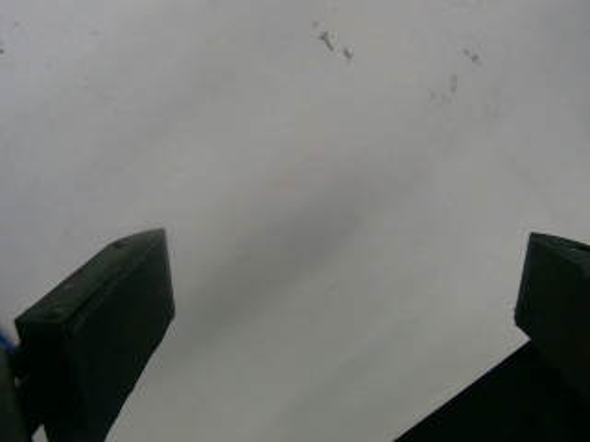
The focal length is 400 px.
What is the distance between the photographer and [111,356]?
0.072m

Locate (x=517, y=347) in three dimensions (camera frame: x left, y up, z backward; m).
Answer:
(-0.105, -0.060, -0.186)

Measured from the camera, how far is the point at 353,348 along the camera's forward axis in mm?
181

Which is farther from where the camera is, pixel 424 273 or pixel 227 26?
pixel 424 273

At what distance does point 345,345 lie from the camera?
0.594 ft

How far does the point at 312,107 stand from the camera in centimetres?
16.4

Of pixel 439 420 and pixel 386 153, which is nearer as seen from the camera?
pixel 386 153

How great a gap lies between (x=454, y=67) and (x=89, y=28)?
0.480 ft

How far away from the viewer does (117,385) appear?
0.243 ft

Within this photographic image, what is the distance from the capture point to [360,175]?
16.9 cm

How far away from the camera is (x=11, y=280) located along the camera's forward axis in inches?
6.61

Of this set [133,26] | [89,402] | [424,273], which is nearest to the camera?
[89,402]

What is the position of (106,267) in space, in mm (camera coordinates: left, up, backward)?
(37, -9, -78)

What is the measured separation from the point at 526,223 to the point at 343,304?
0.090 metres

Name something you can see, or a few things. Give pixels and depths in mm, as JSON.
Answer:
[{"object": "white sheet", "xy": [308, 166], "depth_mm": 167}]

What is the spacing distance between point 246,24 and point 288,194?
0.227 feet

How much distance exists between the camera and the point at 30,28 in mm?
153

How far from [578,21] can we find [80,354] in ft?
0.694
